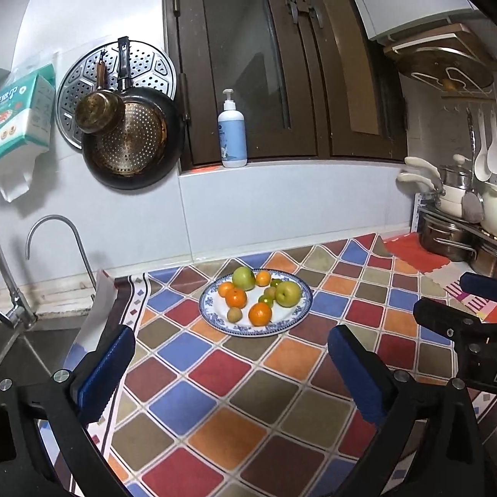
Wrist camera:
distance from camera to the tap at (52, 216)?
=> 348 mm.
How wide is the green apple at (288, 292) from the gripper's point of view?
=> 48 mm.
Please give distance of the pan at (133, 156) from the blue-patterned white plate at (213, 307).
=> 342 mm.
How far off is the pan at (133, 156) from whoever took this picture?
=> 408 mm.
